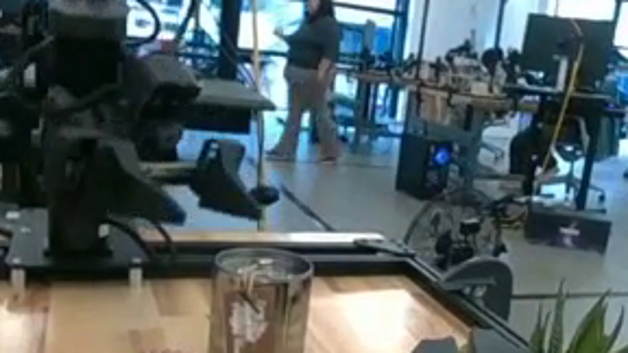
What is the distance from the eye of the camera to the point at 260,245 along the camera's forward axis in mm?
875

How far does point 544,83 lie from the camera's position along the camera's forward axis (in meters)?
4.628

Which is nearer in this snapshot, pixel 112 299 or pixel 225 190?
pixel 225 190

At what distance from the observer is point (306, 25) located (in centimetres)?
547.7

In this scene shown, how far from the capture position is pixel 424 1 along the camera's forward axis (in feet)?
18.369

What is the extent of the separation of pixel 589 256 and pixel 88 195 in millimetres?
3890

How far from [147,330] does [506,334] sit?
326 mm

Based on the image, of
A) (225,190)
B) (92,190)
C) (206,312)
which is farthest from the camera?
(206,312)

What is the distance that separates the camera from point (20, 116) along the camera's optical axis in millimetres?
1246

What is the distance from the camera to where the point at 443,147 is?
4.949 meters

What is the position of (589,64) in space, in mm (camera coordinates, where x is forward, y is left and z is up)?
(4513, -1807, 736)

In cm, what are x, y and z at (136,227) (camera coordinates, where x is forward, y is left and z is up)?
(82.0, 19.6, -5.9)

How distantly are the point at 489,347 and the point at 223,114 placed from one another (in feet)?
4.000

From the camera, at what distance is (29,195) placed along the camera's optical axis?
1176 mm

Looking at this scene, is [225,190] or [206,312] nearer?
[225,190]

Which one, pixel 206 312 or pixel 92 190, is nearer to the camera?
pixel 92 190

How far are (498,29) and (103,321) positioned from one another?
17.260ft

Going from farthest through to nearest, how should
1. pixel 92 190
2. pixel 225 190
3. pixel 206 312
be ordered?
pixel 206 312 > pixel 225 190 > pixel 92 190

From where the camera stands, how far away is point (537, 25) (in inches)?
183.44

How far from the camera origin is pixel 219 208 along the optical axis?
60.8 cm

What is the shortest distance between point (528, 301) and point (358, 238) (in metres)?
2.516

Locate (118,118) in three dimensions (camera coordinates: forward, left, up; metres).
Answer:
(0.594, 0.153, 0.045)

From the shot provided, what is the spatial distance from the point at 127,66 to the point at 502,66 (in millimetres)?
4593
